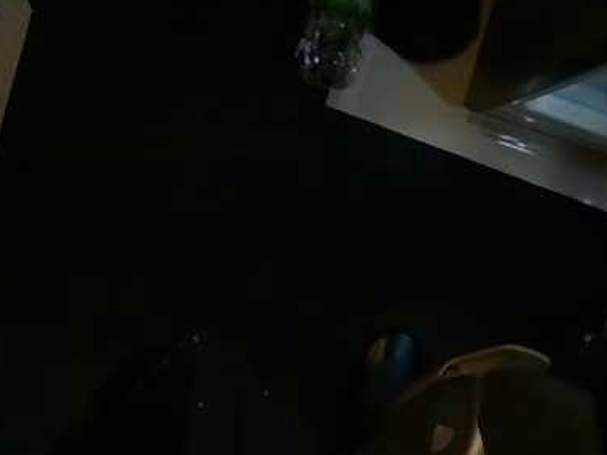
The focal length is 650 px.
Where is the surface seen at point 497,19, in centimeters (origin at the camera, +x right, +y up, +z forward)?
(16.7, 17.8, 56.3)

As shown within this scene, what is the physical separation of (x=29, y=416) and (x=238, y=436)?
181 millimetres

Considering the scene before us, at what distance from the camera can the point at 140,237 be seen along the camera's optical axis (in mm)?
583

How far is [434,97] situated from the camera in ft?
1.981

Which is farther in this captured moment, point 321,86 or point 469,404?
point 321,86

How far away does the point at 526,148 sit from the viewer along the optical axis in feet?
2.012

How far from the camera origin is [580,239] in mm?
617

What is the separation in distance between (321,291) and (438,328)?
12.0 cm

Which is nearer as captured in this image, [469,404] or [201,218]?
[469,404]

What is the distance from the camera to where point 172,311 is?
1.938ft

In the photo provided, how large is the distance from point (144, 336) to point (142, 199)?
0.122 meters

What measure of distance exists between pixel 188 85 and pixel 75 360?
0.258 metres

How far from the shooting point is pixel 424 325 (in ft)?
2.009

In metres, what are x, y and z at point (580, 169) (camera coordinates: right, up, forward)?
(0.268, 0.057, 0.616)

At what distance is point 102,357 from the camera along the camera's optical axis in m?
0.582

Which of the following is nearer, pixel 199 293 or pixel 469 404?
pixel 469 404

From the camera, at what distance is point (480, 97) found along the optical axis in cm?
55.6

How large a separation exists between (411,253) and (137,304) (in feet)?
0.833

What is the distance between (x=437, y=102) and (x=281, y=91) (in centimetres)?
14.4

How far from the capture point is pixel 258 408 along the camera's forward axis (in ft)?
1.971

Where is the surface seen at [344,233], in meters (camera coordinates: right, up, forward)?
(0.039, -0.006, 0.603)
